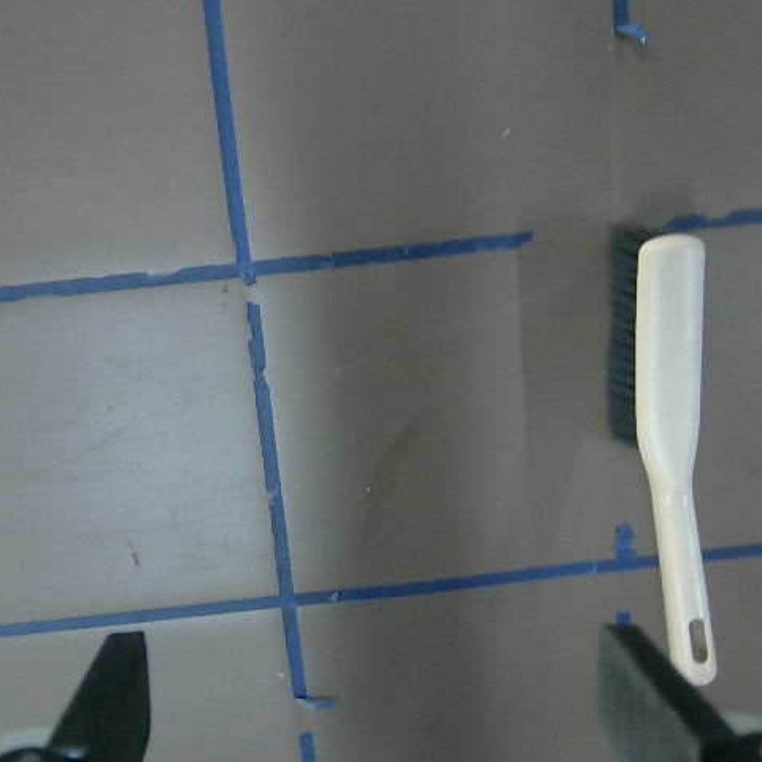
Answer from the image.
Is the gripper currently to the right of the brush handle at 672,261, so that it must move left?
no
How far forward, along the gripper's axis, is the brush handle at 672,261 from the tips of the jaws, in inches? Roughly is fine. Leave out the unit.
11
